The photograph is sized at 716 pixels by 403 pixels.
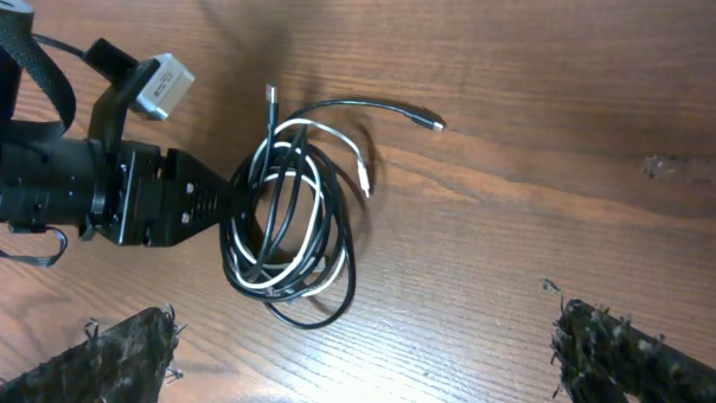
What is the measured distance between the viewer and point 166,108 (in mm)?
260

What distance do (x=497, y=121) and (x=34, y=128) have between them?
29.3 centimetres

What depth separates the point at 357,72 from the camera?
335 mm

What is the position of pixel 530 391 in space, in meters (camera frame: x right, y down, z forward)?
(0.114, 0.126, 0.251)

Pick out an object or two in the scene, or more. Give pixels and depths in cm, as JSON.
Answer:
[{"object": "small silver plug", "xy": [432, 123], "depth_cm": 30.1}]

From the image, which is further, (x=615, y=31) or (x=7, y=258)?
(x=7, y=258)

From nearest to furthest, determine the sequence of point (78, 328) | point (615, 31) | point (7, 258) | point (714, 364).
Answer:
1. point (714, 364)
2. point (615, 31)
3. point (78, 328)
4. point (7, 258)

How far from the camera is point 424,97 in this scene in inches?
12.24

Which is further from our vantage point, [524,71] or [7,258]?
[7,258]

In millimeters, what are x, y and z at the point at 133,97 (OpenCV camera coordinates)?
(-143, -66, 242)

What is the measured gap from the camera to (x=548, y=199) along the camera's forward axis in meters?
0.268

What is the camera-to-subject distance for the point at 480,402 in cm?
26.0

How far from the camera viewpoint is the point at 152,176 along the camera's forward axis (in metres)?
0.240

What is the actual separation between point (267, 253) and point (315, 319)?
0.218 feet

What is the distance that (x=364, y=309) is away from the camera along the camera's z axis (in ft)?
0.979

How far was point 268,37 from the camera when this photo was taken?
37.5 cm

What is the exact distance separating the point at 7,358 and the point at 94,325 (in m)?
0.136

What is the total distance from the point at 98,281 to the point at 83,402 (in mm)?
401
